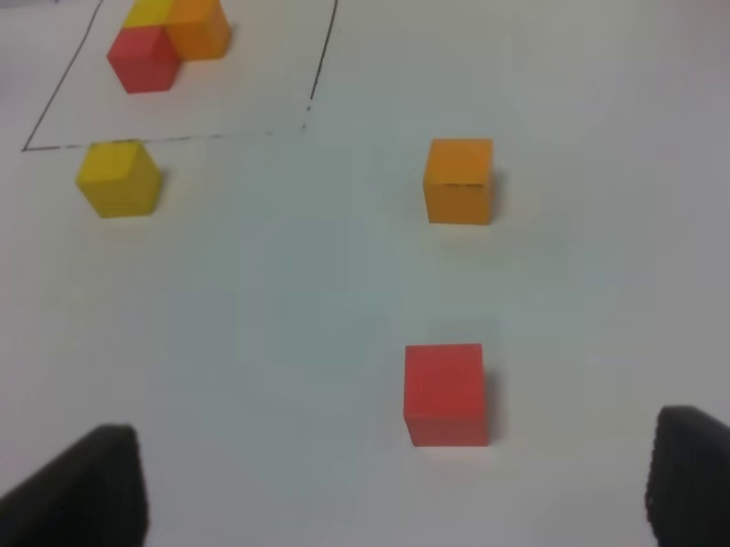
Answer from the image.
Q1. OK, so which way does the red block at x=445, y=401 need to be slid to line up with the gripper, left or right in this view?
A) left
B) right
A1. A

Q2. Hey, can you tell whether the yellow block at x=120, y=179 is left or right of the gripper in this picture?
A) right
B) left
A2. B

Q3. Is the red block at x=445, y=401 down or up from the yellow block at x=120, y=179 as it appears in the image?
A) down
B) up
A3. A

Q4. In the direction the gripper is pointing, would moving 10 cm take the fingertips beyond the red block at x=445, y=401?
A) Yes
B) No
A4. B

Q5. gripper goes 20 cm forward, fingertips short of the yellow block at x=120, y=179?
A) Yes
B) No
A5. A

